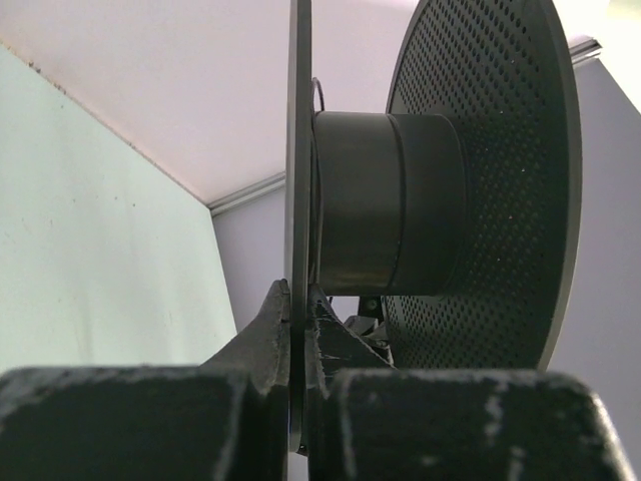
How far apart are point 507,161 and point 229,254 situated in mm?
935

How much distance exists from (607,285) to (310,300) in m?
0.836

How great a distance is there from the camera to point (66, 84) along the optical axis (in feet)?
2.073

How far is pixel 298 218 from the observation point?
4.21 inches

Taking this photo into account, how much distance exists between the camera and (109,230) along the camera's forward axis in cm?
60.2

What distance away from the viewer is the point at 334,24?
69.5 centimetres

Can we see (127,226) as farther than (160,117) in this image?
No

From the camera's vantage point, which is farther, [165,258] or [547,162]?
[165,258]

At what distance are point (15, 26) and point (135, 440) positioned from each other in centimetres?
69.5

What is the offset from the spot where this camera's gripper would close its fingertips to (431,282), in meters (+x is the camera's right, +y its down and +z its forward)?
(0.050, -0.003, 0.023)

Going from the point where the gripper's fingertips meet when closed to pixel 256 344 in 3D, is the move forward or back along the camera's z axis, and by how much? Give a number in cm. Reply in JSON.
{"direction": "back", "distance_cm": 5.8}

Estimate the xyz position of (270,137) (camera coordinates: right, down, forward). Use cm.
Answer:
(-10.6, -21.7, 90.8)

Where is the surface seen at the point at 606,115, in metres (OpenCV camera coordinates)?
(0.574, -0.251, 0.878)

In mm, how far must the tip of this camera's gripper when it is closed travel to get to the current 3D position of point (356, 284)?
32

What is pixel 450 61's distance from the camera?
170mm

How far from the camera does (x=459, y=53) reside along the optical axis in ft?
0.538

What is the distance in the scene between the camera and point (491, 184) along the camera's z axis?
146mm

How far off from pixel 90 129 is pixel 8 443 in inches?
28.58

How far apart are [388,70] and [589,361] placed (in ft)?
2.083

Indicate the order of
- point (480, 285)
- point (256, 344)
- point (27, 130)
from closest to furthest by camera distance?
point (256, 344) → point (480, 285) → point (27, 130)

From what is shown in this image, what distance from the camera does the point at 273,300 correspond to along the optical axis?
126 mm

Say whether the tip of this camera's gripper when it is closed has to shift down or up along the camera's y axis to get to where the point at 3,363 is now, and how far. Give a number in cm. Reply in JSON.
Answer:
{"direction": "down", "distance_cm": 9.0}

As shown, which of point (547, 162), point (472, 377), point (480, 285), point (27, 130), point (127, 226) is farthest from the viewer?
point (127, 226)

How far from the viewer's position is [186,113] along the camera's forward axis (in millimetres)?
767

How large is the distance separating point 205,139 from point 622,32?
1.336 metres

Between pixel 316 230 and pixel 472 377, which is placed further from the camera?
pixel 316 230

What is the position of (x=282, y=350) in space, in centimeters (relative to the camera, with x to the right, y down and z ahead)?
(-0.8, 2.3, 9.0)
